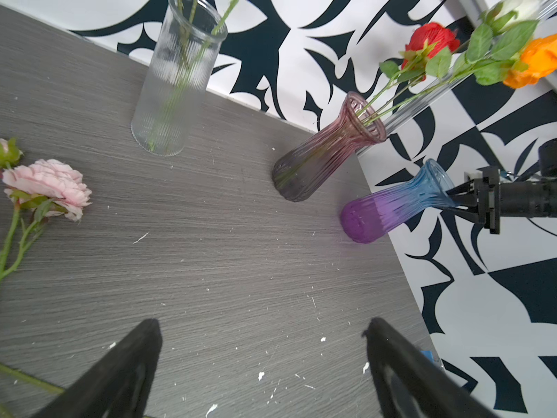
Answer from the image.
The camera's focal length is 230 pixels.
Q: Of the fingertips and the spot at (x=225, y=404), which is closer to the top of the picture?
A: the fingertips
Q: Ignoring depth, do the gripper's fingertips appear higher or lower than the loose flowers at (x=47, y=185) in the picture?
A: lower
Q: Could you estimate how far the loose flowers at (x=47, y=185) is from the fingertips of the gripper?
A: 10.3 inches
